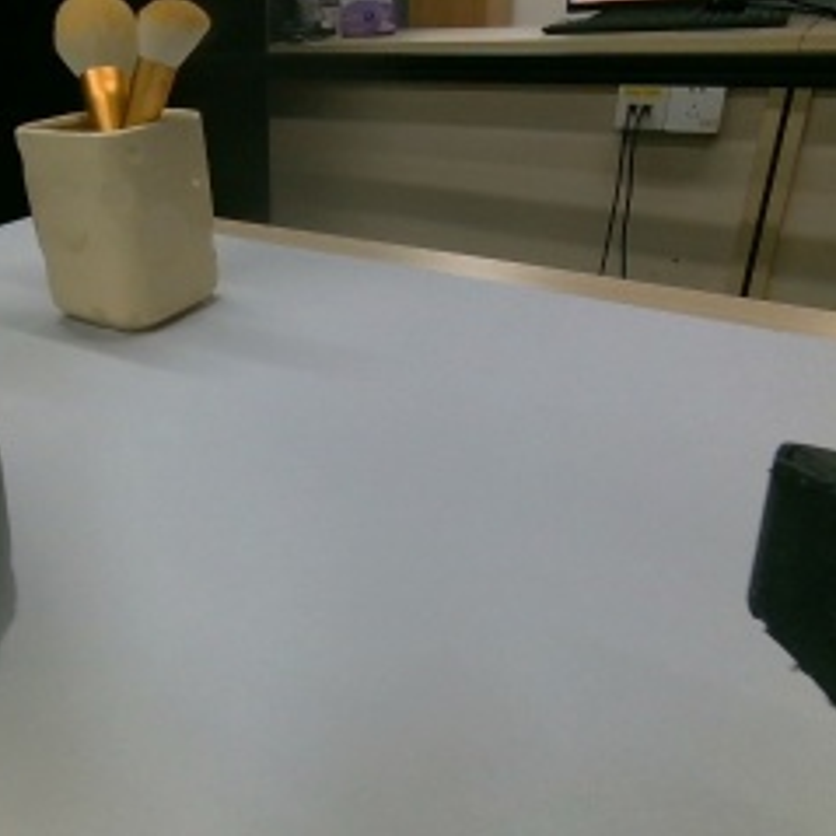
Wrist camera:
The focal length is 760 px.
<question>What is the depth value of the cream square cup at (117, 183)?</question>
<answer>I'd say 384 millimetres.</answer>
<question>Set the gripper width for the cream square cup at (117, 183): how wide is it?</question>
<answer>Just about 99 millimetres.</answer>
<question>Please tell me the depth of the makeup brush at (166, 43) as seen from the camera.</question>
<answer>About 387 millimetres.</answer>
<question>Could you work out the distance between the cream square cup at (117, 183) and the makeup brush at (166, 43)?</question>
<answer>My estimate is 77 millimetres.</answer>
